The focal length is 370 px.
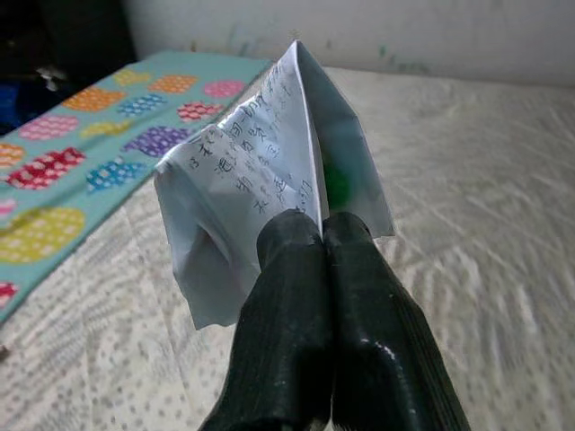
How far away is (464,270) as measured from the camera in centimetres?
55.4

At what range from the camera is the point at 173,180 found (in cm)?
12.5

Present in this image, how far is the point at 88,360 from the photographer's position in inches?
17.96

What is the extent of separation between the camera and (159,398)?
0.42 m

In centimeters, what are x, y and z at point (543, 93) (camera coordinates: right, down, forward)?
(75.5, -35.1, 106.1)

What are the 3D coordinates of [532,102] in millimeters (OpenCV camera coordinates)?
(695, -312, 1020)

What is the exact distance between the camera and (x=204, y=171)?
0.12 meters

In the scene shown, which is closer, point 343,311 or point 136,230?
point 343,311

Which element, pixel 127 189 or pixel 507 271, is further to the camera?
pixel 127 189

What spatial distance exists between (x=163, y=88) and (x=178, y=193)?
3.667ft

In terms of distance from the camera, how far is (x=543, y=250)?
1.922 ft

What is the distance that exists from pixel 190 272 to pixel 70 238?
0.59m

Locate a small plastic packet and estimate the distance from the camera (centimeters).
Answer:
(269, 171), 13.7 centimeters

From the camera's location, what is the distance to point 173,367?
444 millimetres

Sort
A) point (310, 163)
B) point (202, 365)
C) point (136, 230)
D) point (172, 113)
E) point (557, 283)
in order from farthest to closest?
point (172, 113)
point (136, 230)
point (557, 283)
point (202, 365)
point (310, 163)

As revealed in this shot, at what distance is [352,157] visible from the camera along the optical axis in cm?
13.4

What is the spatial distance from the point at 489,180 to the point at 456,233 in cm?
20.4

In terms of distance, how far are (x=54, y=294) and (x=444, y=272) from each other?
0.58 metres
